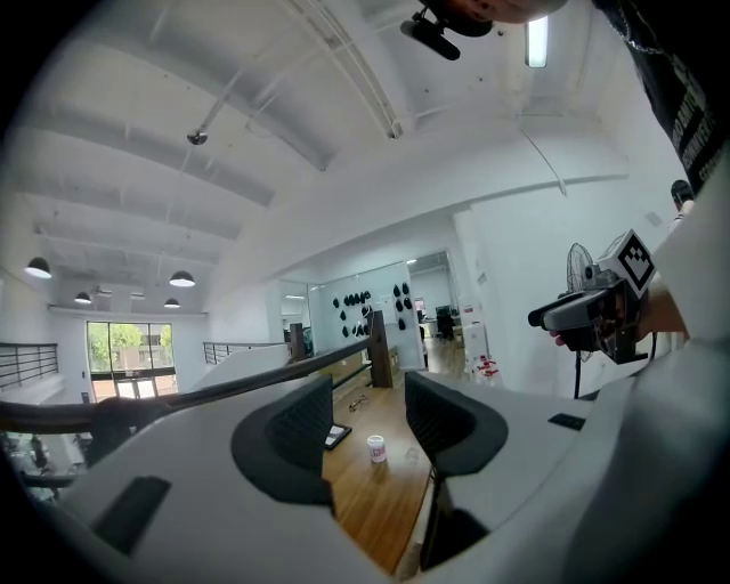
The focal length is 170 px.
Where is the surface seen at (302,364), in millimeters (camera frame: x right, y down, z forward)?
(-343, 400, 861)

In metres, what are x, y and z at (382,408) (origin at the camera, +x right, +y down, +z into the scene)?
(0.085, 0.606, 0.779)

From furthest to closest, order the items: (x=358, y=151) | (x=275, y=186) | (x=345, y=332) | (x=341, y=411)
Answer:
(x=345, y=332)
(x=275, y=186)
(x=358, y=151)
(x=341, y=411)

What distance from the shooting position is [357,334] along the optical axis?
4002 millimetres

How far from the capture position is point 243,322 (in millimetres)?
3468

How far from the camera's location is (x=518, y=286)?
118.0 cm

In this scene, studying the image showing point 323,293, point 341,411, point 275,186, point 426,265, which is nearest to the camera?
point 341,411

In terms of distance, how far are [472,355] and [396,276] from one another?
216.8 cm

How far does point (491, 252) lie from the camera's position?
1.315 metres

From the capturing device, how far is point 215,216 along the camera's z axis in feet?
8.965

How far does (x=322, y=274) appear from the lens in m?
4.638

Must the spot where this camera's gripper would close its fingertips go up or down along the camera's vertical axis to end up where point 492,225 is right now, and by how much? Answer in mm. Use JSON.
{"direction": "up", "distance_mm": 657}

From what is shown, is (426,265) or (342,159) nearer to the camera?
(342,159)

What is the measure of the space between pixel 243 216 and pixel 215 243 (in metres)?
1.274

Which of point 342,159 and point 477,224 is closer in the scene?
point 477,224

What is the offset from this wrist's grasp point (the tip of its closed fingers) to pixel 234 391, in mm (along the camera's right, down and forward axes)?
(-517, 338, 402)

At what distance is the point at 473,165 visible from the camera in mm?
1359

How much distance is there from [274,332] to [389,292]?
2.556 metres

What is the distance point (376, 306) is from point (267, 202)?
314.1 cm

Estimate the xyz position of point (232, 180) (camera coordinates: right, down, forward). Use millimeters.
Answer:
(-2234, -1842, 2146)

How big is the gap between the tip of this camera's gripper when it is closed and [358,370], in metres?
1.368

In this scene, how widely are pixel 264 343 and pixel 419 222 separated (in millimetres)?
3406

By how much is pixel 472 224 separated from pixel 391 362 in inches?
107.83

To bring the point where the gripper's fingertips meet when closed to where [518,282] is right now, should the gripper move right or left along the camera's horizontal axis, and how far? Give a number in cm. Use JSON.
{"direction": "right", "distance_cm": 128.7}

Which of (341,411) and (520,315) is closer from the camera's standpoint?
(341,411)

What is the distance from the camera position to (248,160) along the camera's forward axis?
1.920 metres

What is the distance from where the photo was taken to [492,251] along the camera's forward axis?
1.311m
